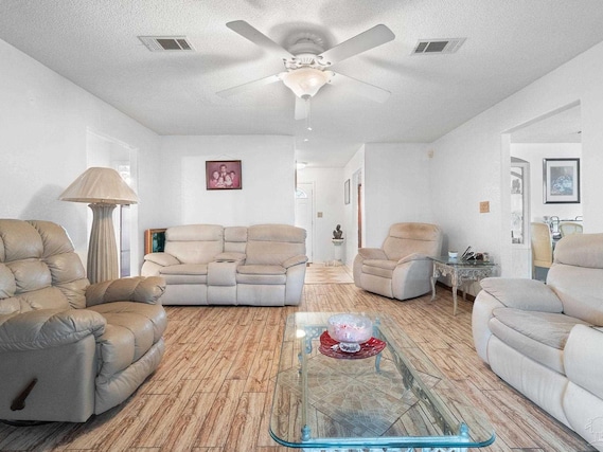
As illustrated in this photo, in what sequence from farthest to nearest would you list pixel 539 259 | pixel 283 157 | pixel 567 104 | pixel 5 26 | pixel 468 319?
pixel 283 157, pixel 539 259, pixel 468 319, pixel 567 104, pixel 5 26

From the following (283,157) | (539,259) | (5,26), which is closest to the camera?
(5,26)

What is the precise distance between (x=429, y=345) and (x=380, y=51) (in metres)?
2.45

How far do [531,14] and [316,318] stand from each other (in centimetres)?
249

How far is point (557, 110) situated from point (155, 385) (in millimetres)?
3959

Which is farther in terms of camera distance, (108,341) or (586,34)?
(586,34)

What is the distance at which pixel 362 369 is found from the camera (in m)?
1.62

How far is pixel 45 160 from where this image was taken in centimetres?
267

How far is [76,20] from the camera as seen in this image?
2.06 meters

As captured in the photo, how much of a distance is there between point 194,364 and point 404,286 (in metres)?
2.67

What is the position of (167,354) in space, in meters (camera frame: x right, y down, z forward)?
(-1.09, 1.05, 2.53)

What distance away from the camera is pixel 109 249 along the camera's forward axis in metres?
2.74

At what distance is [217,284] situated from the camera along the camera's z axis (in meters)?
3.90

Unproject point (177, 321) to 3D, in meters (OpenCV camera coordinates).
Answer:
(-1.36, 1.05, 3.42)

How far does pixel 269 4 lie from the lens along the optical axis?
75.0 inches

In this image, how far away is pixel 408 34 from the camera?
2.18 meters

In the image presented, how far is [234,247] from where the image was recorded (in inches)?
178

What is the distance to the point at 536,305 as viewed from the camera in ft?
6.93

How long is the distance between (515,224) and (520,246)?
108 centimetres

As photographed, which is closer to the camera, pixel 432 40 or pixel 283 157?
pixel 432 40

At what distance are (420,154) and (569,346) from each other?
4381mm

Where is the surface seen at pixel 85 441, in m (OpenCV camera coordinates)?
(-1.06, 1.06, 1.53)

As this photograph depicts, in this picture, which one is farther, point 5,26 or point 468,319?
point 468,319
